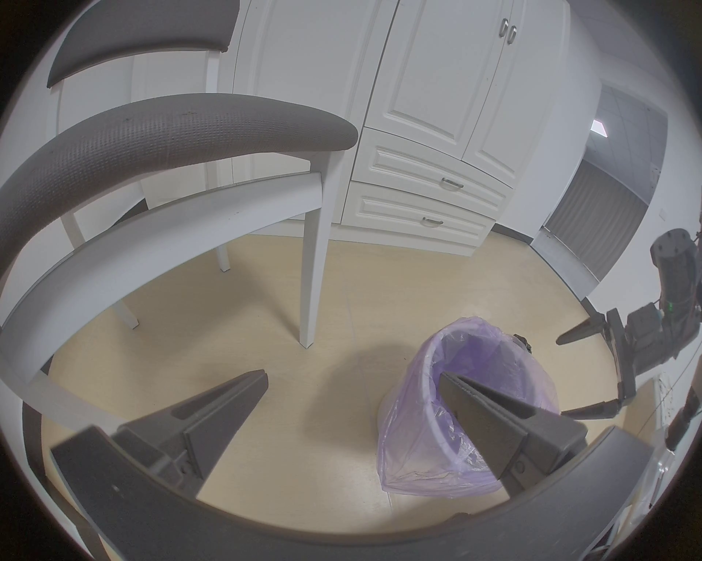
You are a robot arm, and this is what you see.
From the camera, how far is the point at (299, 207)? 176 millimetres
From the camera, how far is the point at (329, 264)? 687 millimetres
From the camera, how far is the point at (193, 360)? 338 millimetres
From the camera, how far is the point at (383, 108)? 444 millimetres
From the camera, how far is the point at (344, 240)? 809 millimetres
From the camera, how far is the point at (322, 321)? 508 millimetres
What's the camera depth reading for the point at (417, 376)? 207 millimetres
